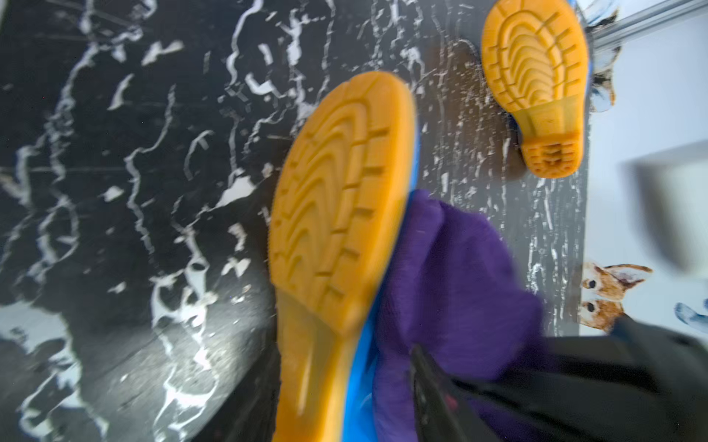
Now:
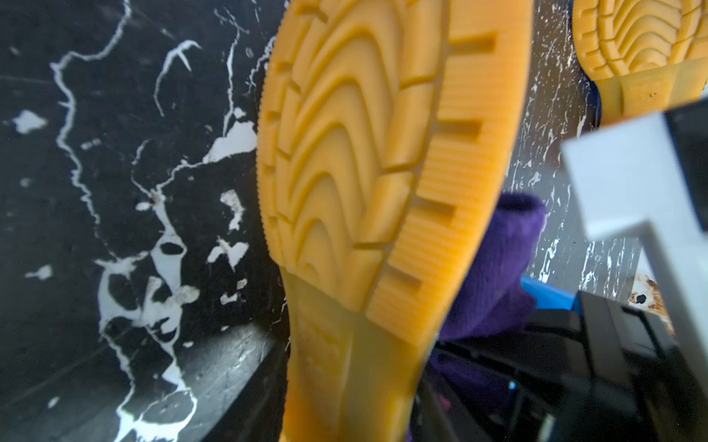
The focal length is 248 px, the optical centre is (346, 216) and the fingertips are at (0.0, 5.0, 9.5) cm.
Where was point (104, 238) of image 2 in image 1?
[156, 263]
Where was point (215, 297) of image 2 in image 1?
[228, 299]
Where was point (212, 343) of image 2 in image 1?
[227, 333]
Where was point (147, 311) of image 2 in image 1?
[183, 311]
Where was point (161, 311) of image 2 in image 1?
[192, 311]
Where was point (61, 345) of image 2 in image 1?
[129, 337]
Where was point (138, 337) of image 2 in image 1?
[177, 330]
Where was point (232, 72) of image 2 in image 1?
[234, 146]
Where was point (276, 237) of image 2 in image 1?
[276, 266]
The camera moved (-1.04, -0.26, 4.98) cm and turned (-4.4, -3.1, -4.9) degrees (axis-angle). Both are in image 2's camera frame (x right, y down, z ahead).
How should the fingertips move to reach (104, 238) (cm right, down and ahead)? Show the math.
Same point in image 1: (156, 263)
Lens distortion: small
Corrected for the turn = (156, 263) rotated by (4.4, 3.1, 4.9) degrees = (176, 227)
Disparity in x = 176 − 104 = 72 px
Pixels from centre = 176 − 346 = -170 px
Depth = (focal length × move right − pixels from centre × move ahead) / disparity = (248 × (-1.04) − (-170) × 4.98) / 72 = (-257.92 − (-846.6)) / 72 = 588.68 / 72 = 8.2 cm
Right of the camera = (x − centre x) × depth / focal length = (104 − 346) × 8.2 / 248 = -8.0 cm
Down from the camera = (y − centre y) × depth / focal length = (238 − 216) × 8.2 / 248 = 0.7 cm
From the fingertips = (right, down, depth) − fingertips = (-8.0, 0.7, 8.2) − (0.0, 5.0, 9.5) = (-8.0, -4.3, -1.3) cm
Is that point where the fingertips would close? no
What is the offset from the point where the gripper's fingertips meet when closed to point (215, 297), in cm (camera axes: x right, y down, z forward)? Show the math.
Same point in image 1: (228, 299)
Lens distortion: small, but non-square pixels can throw off triangulation
Depth ≈ 10.3 cm
Right of the camera ≈ -5.4 cm
Down from the camera ≈ 3.2 cm
From the fingertips = (right, down, depth) − fingertips = (-5.4, 3.2, 10.3) − (0.0, 5.0, 9.5) = (-5.4, -1.8, 0.8) cm
Is that point where the fingertips would close? no
